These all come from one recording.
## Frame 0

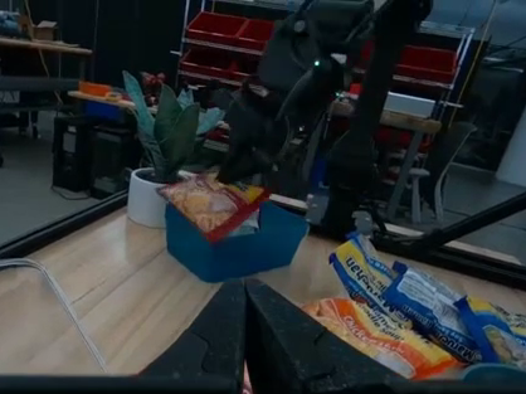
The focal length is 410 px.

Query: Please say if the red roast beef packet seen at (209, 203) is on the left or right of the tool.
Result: left
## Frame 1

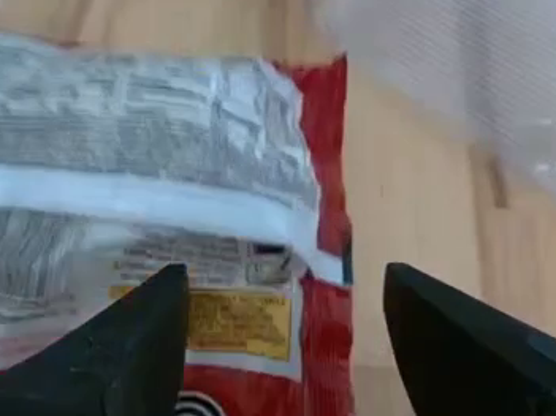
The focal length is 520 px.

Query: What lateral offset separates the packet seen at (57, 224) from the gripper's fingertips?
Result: 5.2 cm to the left
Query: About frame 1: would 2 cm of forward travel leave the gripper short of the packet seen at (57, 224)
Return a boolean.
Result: false
